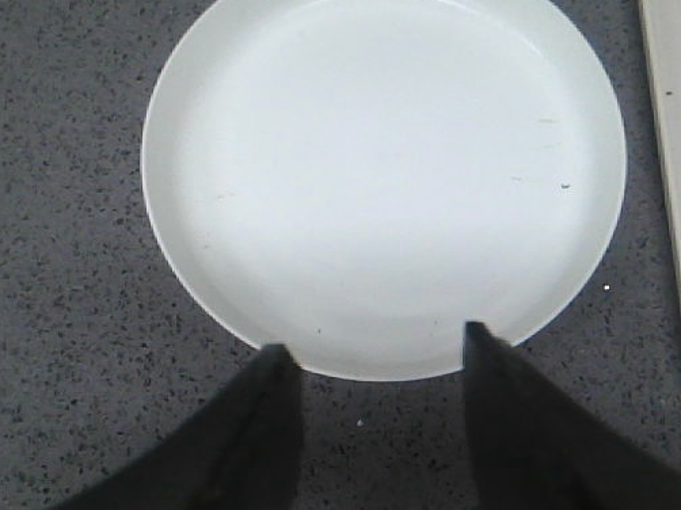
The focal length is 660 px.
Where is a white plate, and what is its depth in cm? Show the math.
Pixel: (381, 155)
Endpoints: (140, 161), (626, 161)
Span in pixels = 626 - 140 = 486 px
Real span ≈ 18.5 cm
Depth = focal length * real span / span in pixels = 660 * 18.5 / 486 = 25.1 cm
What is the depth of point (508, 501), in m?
0.101
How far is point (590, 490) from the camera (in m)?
0.073
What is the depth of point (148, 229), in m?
0.269
